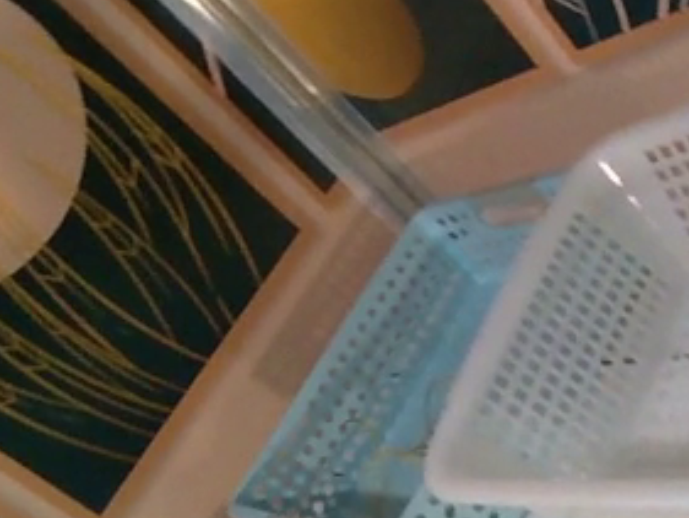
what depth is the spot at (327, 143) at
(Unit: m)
approximately 0.920 m
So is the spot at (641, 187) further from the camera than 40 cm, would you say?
yes
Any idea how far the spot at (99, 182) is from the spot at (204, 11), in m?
approximately 0.175 m
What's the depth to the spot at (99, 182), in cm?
approximately 82.2 cm
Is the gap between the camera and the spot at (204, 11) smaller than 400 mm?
no
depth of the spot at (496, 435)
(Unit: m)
approximately 0.513 m
